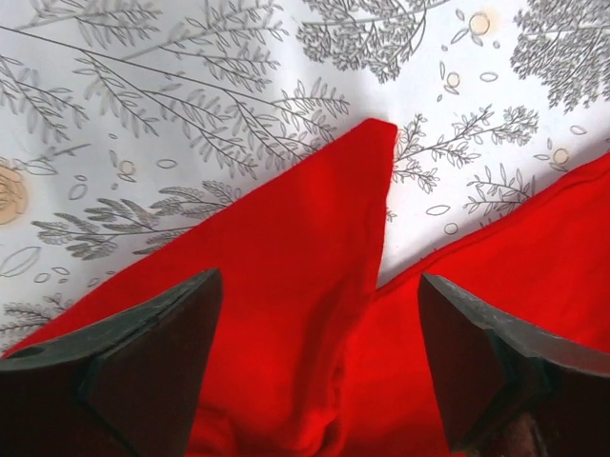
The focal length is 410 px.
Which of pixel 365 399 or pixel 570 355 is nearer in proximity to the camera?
pixel 570 355

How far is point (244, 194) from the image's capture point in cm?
18.2

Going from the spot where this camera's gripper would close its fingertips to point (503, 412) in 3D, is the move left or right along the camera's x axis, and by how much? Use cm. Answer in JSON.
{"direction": "right", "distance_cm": 3.4}

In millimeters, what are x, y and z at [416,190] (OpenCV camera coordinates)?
(51, -17, 186)

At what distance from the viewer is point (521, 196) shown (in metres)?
0.189

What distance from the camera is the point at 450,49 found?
0.175m

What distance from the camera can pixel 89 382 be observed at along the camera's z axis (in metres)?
0.070

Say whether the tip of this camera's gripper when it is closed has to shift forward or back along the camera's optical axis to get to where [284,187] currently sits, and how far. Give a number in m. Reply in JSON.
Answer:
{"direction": "forward", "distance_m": 0.027}

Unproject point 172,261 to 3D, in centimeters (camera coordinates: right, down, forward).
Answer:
(-5.8, 1.4, 18.1)

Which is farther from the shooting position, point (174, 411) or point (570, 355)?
point (174, 411)

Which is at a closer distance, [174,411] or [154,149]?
[174,411]

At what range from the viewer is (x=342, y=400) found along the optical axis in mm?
194

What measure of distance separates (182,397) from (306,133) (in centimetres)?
11.4

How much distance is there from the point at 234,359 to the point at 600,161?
193 mm

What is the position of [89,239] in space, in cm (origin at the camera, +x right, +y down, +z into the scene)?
(-9.4, 0.5, 18.2)

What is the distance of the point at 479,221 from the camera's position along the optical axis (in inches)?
7.51

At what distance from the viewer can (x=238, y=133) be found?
0.580 feet

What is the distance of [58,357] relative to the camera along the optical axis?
0.236ft

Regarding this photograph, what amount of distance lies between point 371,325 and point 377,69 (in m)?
0.115

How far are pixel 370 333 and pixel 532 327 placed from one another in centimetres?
10.7

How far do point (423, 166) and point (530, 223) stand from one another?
0.058 metres

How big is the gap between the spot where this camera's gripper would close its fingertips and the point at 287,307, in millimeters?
42

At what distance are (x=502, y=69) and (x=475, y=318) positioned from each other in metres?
0.132

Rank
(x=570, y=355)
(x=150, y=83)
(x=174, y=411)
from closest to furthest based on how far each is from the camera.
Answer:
(x=570, y=355), (x=174, y=411), (x=150, y=83)

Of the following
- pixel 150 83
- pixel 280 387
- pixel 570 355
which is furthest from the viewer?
pixel 280 387

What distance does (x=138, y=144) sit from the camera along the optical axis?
17.5 centimetres

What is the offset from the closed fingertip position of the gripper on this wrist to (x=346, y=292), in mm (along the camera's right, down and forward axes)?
(14, 9, 37)
